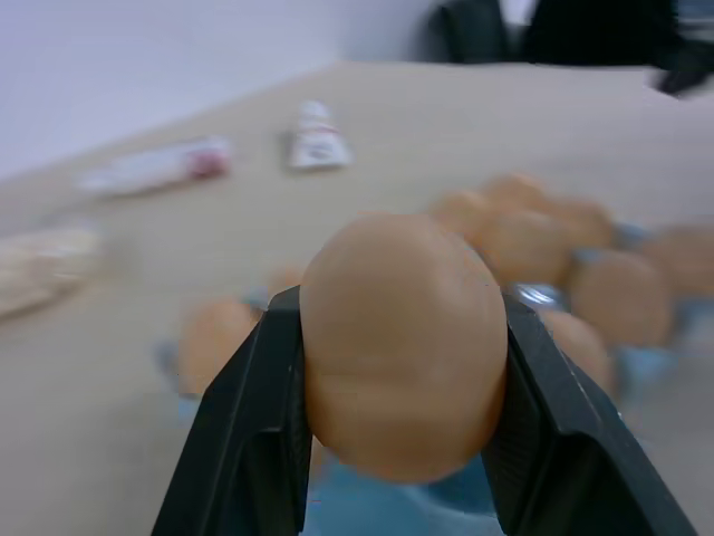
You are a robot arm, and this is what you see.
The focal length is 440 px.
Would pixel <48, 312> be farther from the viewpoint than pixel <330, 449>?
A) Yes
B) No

A

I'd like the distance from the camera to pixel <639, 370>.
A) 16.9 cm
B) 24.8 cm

A

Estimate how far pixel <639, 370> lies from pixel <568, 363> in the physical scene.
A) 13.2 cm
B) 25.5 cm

A

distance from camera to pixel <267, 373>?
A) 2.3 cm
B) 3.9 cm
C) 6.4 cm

C

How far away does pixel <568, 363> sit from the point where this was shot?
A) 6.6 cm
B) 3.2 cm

A

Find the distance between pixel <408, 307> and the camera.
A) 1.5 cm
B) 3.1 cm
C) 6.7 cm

C

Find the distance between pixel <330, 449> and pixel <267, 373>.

1.9 cm

